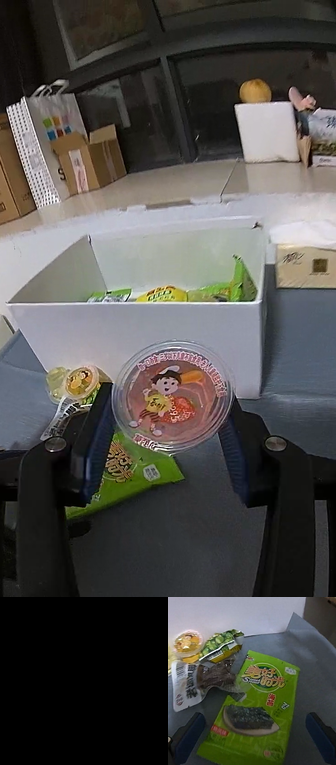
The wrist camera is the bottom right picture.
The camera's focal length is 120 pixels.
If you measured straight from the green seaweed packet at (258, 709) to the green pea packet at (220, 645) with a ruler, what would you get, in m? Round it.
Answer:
Looks like 0.09 m.
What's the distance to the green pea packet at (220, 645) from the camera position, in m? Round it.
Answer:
Looks like 0.14 m.
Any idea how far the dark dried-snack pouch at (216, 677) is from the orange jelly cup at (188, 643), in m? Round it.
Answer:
My estimate is 0.06 m.
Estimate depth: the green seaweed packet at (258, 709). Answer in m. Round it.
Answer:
The depth is 0.12 m.
